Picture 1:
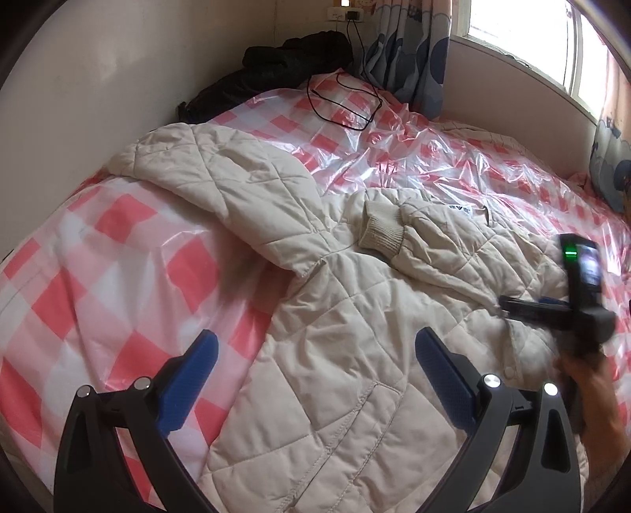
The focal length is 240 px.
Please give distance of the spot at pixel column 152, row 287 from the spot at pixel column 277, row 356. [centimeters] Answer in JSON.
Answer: {"estimate_cm": 12.3}
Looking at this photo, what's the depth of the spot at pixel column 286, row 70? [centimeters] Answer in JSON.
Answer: {"estimate_cm": 47.9}
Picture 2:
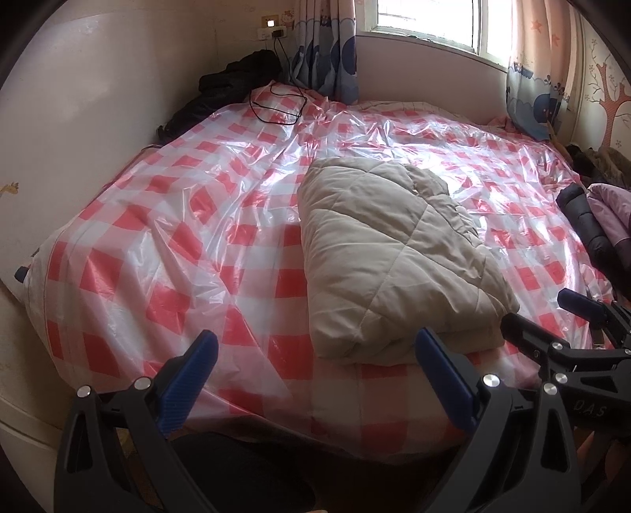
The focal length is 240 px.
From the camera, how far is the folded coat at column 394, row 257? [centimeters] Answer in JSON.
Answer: {"estimate_cm": 22.9}
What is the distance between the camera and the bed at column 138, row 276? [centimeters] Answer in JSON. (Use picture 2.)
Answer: {"estimate_cm": 26.0}
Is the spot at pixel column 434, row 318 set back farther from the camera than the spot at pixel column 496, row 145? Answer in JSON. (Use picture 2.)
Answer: {"estimate": false}
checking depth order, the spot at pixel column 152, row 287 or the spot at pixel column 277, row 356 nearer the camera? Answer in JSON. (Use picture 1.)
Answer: {"estimate": "spot at pixel column 152, row 287"}
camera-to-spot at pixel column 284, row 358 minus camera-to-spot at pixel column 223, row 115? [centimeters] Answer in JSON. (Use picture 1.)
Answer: {"estimate_cm": -21.4}
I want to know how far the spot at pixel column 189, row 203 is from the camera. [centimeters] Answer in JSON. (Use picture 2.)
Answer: {"estimate_cm": 37.2}
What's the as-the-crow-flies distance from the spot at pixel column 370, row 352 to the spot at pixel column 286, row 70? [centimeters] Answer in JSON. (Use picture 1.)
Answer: {"estimate_cm": 64.5}
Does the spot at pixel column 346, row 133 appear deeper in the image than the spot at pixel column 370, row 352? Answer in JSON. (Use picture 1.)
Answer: {"estimate": true}
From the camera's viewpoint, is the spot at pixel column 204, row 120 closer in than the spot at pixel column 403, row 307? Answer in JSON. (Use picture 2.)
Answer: {"estimate": false}
